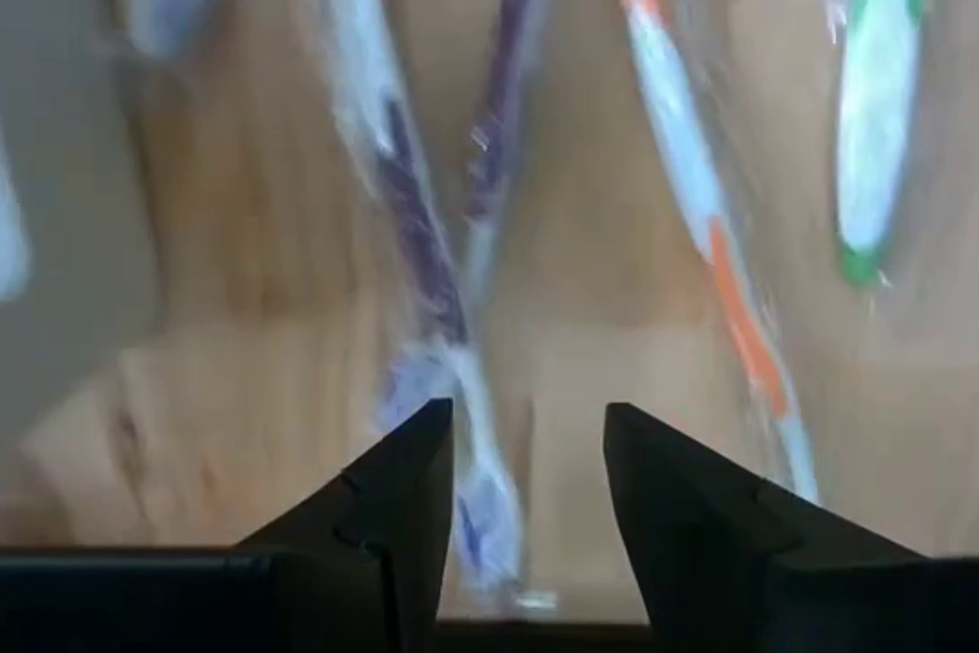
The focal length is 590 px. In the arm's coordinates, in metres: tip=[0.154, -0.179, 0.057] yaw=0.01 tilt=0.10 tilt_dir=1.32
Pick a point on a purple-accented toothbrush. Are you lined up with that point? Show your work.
Purple-accented toothbrush: at (430, 311)
Spot straight below the gripper: (504, 346)
Gap right in the picture ≈ -0.021 m
Gap up in the picture ≈ 0.010 m
Picture right, in the arm's axes = (cos(yaw), sin(yaw)) = (cos(0.01), sin(0.01)) = (1.000, 0.010)
Picture up, in the arm's axes = (-sin(yaw), cos(yaw)) = (-0.010, 1.000)
Move = gap right * picture right + gap up * picture up = -0.021 * (1.000, 0.010) + 0.010 * (-0.010, 1.000) = (-0.021, 0.010) m
Goal = tip + move = (0.154, -0.179) + (-0.021, 0.010) = (0.133, -0.169) m
Distance to move = sqrt((-0.021)^2 + 0.010^2) = 0.023 m
Lined up (within 0.02 m)? 0.023 >= 0.02, so no
